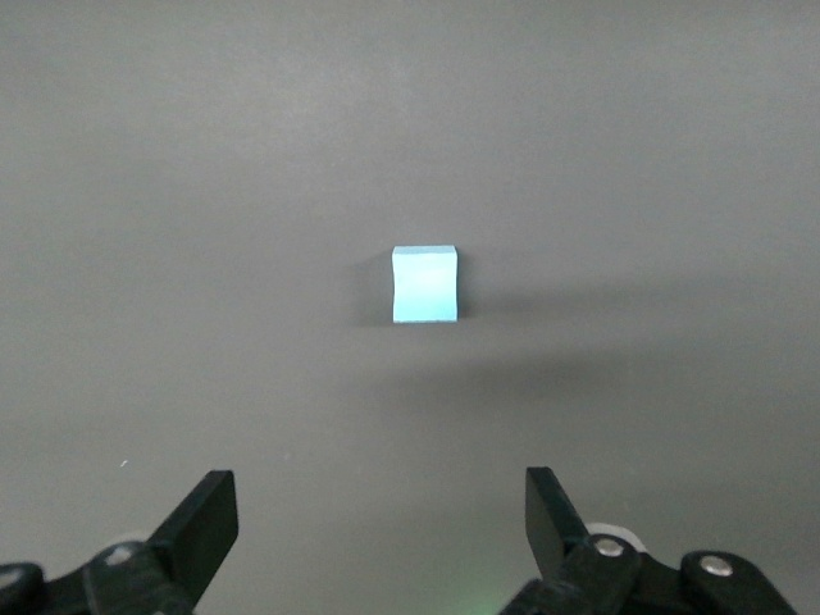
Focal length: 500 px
Query: Q: in the gripper frame, how should the end effector translate to align with the blue block at column 426, row 269?
A. left: 2.0cm and up: 7.6cm B. right: 2.0cm and down: 7.6cm C. right: 2.0cm and up: 7.6cm D. left: 2.0cm and down: 7.6cm
Result: C
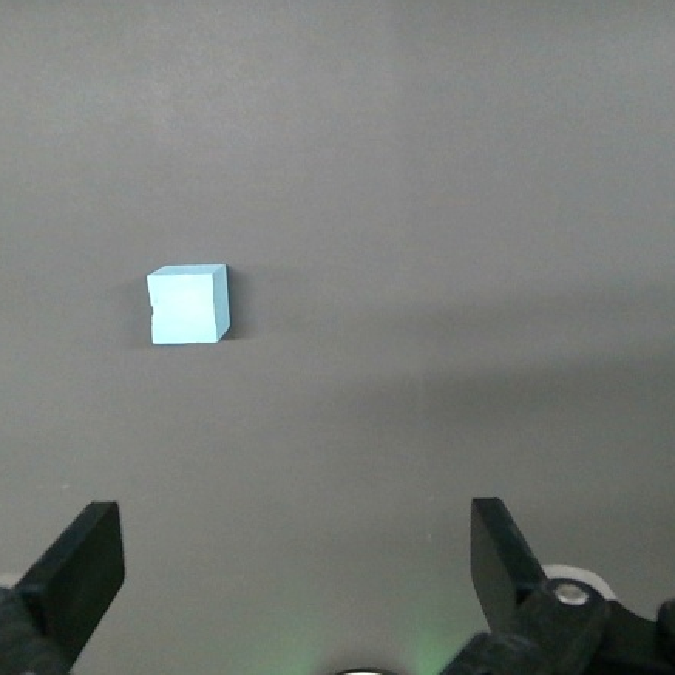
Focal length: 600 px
Query: Q: in the gripper frame, how should the end effector translate to align with the blue block at column 189, row 294?
A. left: 11.8cm and down: 4.7cm B. right: 11.8cm and up: 4.7cm C. right: 11.8cm and down: 4.7cm D. left: 11.8cm and up: 4.7cm
Result: D
